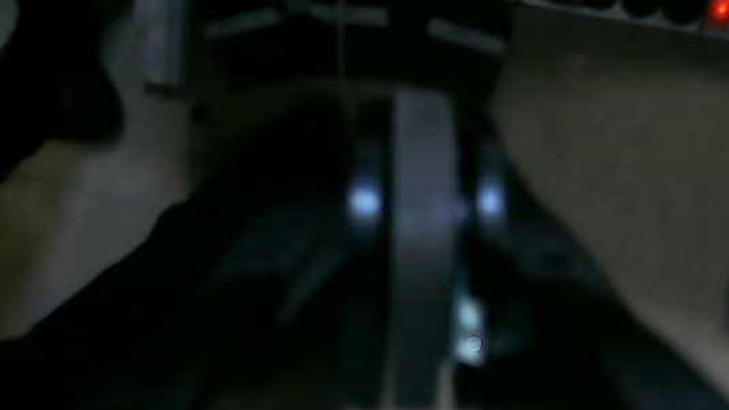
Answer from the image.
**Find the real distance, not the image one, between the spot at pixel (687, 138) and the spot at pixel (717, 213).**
102 mm.

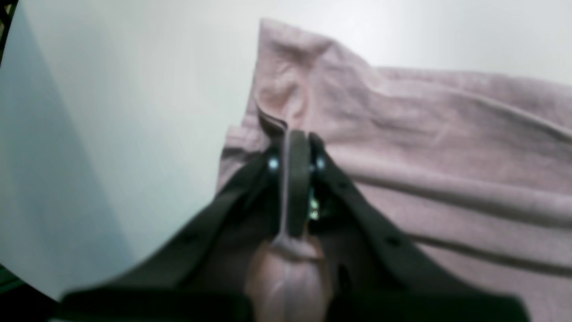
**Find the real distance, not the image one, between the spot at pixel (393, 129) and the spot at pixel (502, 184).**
59 mm.

